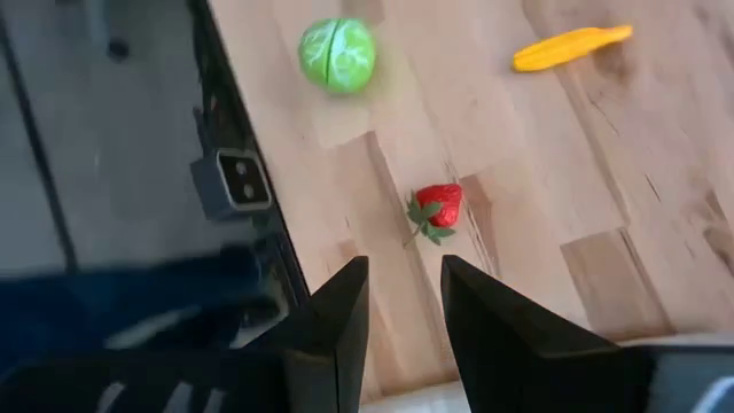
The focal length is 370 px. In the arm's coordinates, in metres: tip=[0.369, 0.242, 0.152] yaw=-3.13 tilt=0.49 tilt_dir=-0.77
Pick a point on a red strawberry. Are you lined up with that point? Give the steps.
Red strawberry: at (436, 207)
Going straight down, the gripper lands at: (470, 230)
Offset right in the picture ≈ -0.017 m
Offset up in the picture ≈ 0.016 m
Picture right, in the arm's axes = (cos(yaw), sin(yaw)) = (cos(-3.13), sin(-3.13)) = (-1.000, -0.012)
Picture up, in the arm's axes = (-sin(yaw), cos(yaw)) = (0.012, -1.000)
Move = offset right · picture right + offset up · picture up = -0.017 · (-1.000, -0.012) + 0.016 · (0.012, -1.000) = (0.017, -0.016) m
Target = tip + move = (0.369, 0.242) + (0.017, -0.016) = (0.386, 0.226) m
Length of the move = √(0.017² + (-0.016)²) = 0.023 m
Lined up (within 0.02 m)? 0.023 ≥ 0.02, so no
